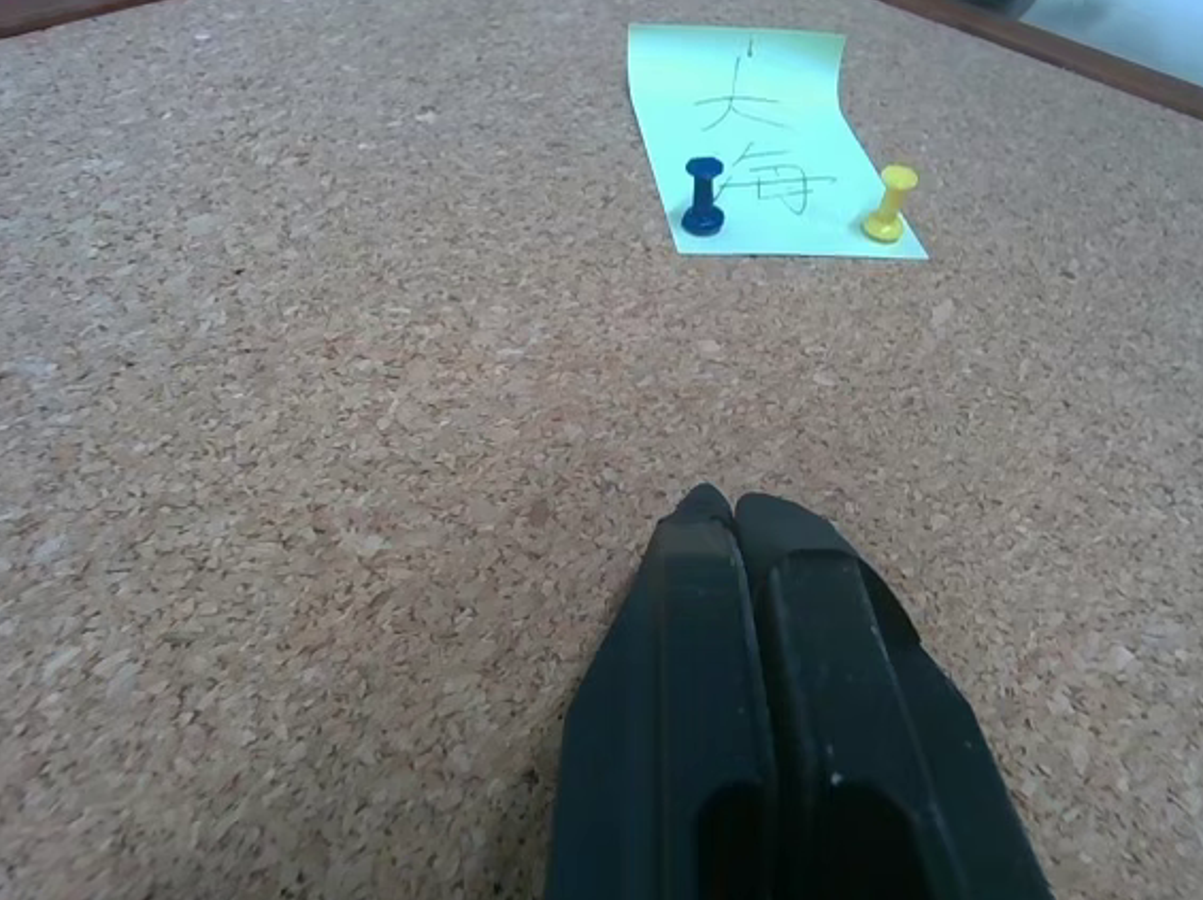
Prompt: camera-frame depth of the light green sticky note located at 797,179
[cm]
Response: I'd say 17.8 cm.

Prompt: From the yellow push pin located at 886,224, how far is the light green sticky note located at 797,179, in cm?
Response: The distance is about 2.3 cm.

